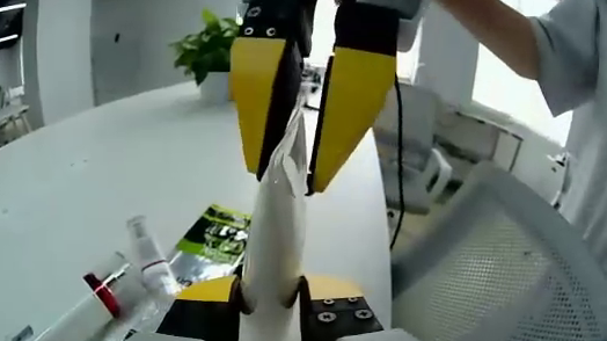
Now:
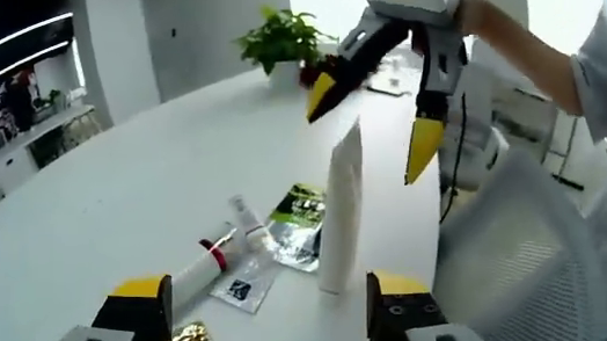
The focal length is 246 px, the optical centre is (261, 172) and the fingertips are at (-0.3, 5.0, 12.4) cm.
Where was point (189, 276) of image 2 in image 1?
[72, 323]
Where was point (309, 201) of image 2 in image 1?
[227, 228]
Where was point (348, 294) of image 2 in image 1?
out of view
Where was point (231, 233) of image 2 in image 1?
[123, 269]
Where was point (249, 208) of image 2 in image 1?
[150, 235]
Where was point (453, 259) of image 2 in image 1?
[413, 290]
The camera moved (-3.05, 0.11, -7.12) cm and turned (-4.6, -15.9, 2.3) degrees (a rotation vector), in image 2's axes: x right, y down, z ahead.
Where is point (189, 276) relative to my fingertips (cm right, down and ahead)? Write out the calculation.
In image 1: (72, 323)
Lens distortion: too large to triangulate
Depth ≈ 24.8 cm
Right of the camera ≈ -8.0 cm
Down from the camera ≈ 11.6 cm
From the fingertips = (right, down, depth) − fingertips = (-8.0, 11.6, 24.8) − (-0.3, 5.0, 12.4) = (-7.7, 6.6, 12.4) cm
Between the fingers? no
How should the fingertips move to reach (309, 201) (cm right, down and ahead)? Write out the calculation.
In image 1: (227, 228)
Lens distortion: too large to triangulate
Depth ≈ 37.4 cm
Right of the camera ≈ 7.5 cm
Down from the camera ≈ 4.4 cm
From the fingertips = (right, down, depth) − fingertips = (7.5, 4.4, 37.4) − (-0.3, 5.0, 12.4) = (7.8, -0.6, 25.0) cm
Between the fingers? no
